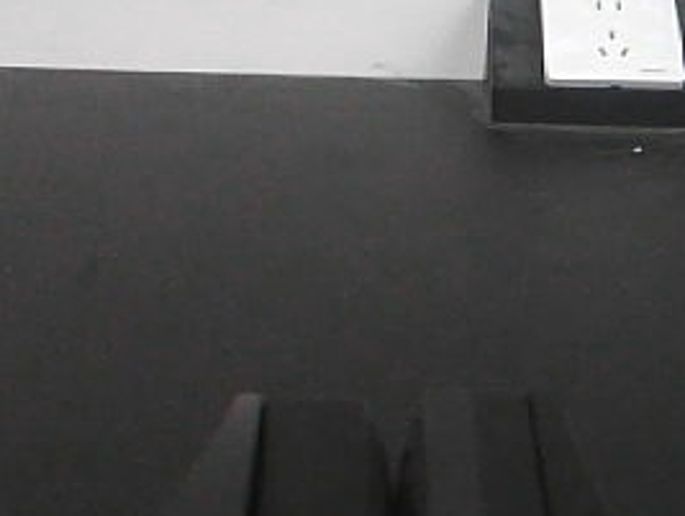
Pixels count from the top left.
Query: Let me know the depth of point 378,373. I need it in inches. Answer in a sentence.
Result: The distance from the camera to point 378,373 is 19.3 in.
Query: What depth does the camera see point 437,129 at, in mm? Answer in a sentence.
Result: The camera is separated from point 437,129 by 738 mm.
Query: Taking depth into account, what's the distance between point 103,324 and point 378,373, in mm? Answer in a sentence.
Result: The straight-line distance between point 103,324 and point 378,373 is 116 mm.
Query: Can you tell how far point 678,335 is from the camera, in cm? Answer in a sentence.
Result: Measured from the camera, point 678,335 is 52.0 cm away.
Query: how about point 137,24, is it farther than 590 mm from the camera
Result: yes
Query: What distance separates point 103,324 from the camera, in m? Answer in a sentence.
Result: From the viewpoint of this photo, point 103,324 is 0.522 m away.
